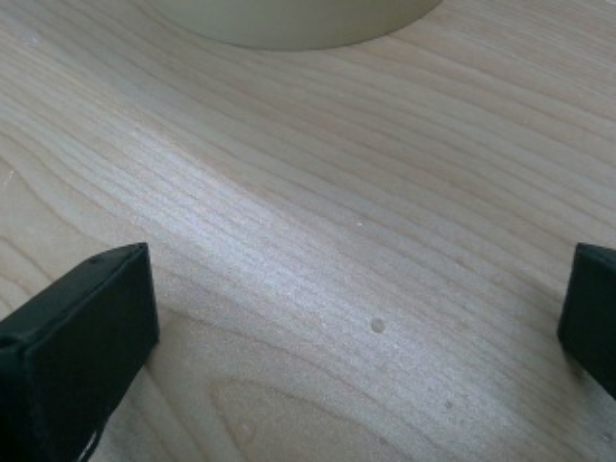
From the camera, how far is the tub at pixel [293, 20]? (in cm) It's 13 cm away.
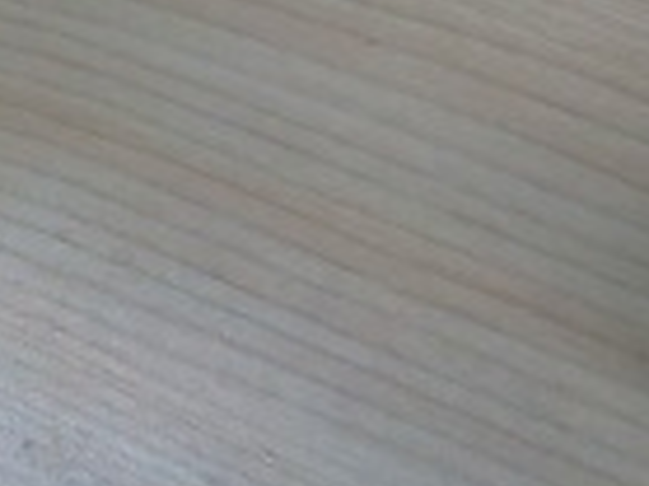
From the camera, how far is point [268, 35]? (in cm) It's 18 cm away.
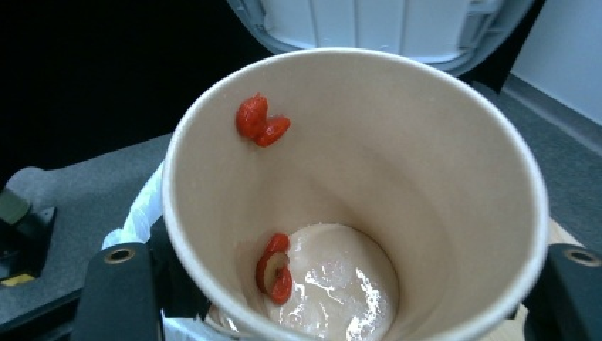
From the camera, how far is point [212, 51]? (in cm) It's 102 cm away.
